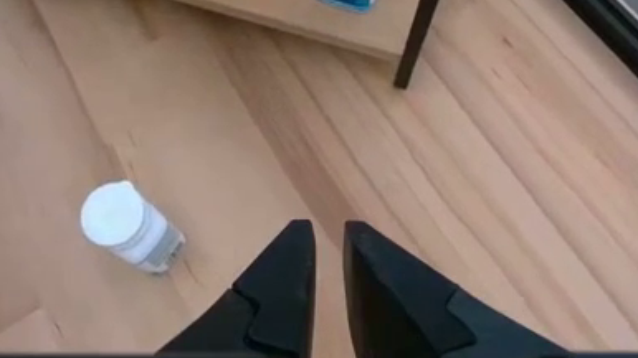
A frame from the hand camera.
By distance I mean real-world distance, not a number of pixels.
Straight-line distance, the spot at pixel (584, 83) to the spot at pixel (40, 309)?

Roughly 0.447m in a straight line.

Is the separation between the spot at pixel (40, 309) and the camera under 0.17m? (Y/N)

N

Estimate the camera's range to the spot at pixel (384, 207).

That's 0.403m.

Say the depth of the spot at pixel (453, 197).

Estimated at 0.405m.

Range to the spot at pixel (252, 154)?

0.415m from the camera.

